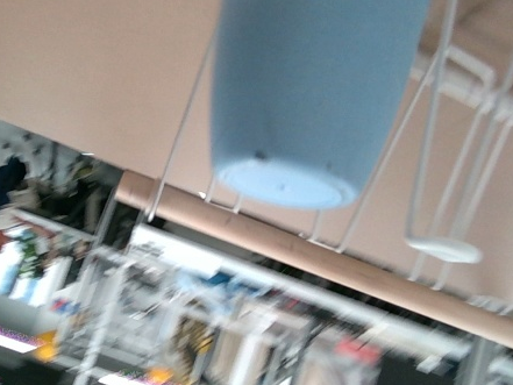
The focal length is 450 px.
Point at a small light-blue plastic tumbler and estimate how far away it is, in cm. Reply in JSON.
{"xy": [323, 77], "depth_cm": 13.0}
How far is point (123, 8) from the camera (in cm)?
37.3
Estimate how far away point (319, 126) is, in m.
0.13
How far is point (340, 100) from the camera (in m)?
0.13
